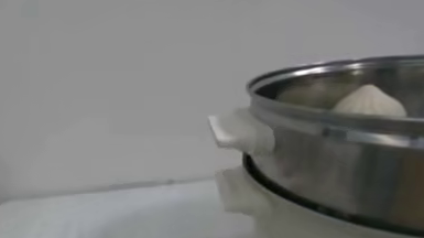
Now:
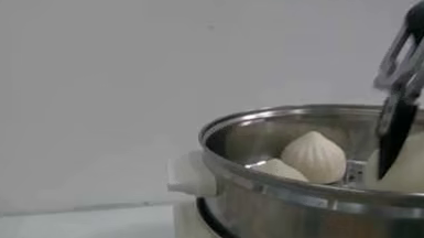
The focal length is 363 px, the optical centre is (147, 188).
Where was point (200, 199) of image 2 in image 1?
[248, 163]
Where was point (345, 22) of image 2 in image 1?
out of view
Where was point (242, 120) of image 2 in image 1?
[287, 75]
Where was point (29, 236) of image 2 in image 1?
[50, 217]
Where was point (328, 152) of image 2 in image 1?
[387, 106]
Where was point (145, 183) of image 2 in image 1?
[170, 159]
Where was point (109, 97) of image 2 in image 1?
[130, 67]
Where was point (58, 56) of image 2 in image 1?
[75, 24]
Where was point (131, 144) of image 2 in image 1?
[155, 118]
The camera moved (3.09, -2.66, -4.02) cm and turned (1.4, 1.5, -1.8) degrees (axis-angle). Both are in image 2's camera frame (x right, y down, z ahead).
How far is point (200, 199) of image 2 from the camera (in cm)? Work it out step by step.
In image 1: (248, 163)
Lens distortion: small
Corrected for the turn = (248, 163) rotated by (-1.4, -1.5, 1.8) degrees = (238, 175)
Disparity in x = 238 - 200 = 38 px
Pixels from centre = 238 - 147 = 91 px
Depth = (focal length * move right - pixels from centre * move ahead) / disparity = (363 * 3.09 - 91 * (-4.02)) / 38 = (1121.67 - (-365.82)) / 38 = 1487.49 / 38 = 39.1 cm
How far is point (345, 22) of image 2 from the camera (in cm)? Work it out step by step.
In image 1: out of view, so can't triangulate
Depth by eye: about 61.1 cm
